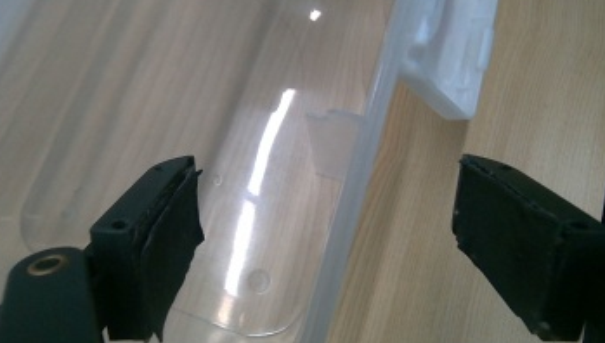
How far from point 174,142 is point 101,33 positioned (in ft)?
0.313

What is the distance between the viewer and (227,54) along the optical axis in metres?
0.230

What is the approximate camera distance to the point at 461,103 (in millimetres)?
154

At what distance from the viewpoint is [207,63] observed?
0.753ft

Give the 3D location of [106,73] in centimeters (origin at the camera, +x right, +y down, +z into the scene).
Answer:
(-12.5, -6.3, 23.3)

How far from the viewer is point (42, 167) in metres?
0.222

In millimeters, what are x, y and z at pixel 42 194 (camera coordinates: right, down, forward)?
(-156, 14, 218)

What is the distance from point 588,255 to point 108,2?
0.284m

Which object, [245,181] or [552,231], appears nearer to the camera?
[552,231]

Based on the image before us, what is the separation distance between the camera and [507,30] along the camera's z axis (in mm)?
222

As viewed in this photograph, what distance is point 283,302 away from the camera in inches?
7.80

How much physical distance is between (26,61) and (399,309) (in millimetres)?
276

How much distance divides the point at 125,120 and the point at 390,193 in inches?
6.42

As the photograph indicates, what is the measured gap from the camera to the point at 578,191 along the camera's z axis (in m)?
0.201

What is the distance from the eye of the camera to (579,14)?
0.221 meters

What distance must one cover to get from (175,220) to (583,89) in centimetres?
23.2

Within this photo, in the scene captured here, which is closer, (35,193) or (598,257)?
(598,257)

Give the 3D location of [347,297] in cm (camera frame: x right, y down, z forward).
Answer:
(2.3, 6.5, 19.7)

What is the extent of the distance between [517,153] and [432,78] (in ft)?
0.313

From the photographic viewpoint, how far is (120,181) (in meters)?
0.217
